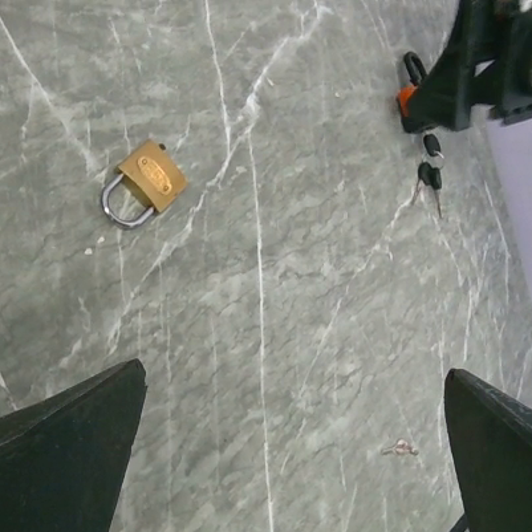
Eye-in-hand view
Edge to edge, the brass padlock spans 3.7 centimetres.
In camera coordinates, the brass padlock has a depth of 32.1 centimetres.
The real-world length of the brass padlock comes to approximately 5.3 centimetres.
